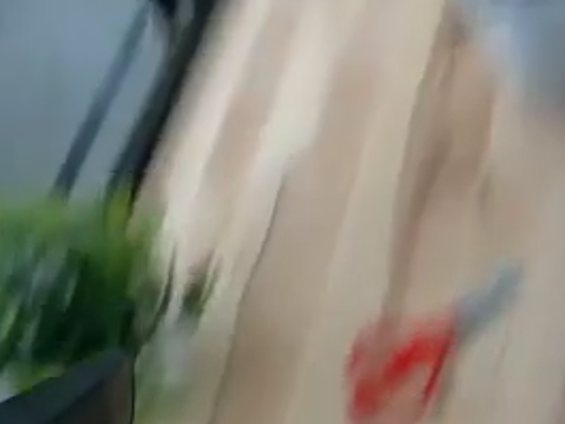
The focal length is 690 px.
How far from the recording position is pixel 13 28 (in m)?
2.68

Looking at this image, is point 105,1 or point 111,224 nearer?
point 111,224

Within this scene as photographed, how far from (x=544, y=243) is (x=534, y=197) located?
34 millimetres

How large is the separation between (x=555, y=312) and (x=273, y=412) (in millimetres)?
175

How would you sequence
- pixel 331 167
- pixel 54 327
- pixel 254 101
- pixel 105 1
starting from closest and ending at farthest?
pixel 54 327 → pixel 331 167 → pixel 254 101 → pixel 105 1

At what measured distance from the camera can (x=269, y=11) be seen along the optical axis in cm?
62.0

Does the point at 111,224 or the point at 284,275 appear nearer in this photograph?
the point at 111,224

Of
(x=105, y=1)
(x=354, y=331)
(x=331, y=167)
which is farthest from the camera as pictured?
(x=105, y=1)

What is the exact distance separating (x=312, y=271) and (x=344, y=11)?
0.24 m

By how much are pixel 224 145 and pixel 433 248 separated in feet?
0.66

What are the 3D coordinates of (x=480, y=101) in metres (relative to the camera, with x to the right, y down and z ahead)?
(0.137, -0.076, 0.475)

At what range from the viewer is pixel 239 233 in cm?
50.0

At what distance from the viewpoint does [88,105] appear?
2238 mm

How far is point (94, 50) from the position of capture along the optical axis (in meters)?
2.39

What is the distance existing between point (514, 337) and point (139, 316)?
0.21 meters

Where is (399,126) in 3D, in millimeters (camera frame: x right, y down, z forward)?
(84, -60, 493)

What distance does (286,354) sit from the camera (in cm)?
43.2

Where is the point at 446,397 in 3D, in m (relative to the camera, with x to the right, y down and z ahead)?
(0.092, 0.103, 0.375)

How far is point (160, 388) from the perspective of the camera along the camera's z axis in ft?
1.41

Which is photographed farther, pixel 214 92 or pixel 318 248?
pixel 214 92

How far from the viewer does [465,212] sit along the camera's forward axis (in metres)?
0.43

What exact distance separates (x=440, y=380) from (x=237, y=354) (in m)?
0.14

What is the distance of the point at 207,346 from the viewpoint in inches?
18.09
